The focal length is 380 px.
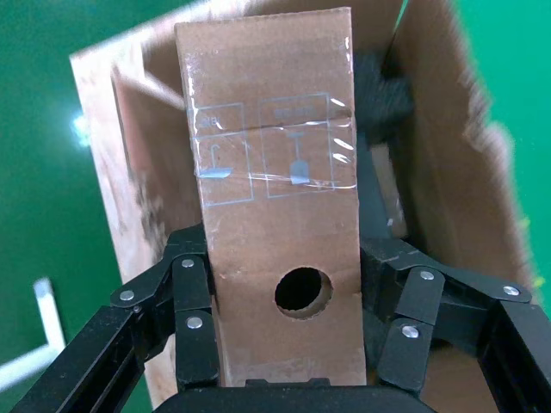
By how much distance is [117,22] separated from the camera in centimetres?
52.8

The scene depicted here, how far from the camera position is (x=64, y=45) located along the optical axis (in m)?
0.547

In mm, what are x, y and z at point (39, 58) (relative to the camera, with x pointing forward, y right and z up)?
(557, -372, 235)

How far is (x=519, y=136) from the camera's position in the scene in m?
0.476

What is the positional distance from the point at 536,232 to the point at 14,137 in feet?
2.507

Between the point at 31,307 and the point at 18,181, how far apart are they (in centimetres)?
21.1

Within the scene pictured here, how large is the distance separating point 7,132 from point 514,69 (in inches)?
28.74

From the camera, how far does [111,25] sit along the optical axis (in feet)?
1.734

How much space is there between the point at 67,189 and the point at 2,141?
0.479 feet

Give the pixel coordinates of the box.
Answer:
[272,163]

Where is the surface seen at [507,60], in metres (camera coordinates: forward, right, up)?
(0.470, 0.274, 0.173)

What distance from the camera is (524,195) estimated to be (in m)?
0.482

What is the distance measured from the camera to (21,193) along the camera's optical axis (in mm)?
579

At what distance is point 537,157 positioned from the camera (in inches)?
18.76

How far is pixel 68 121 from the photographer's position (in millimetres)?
553

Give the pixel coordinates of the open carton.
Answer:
[470,214]
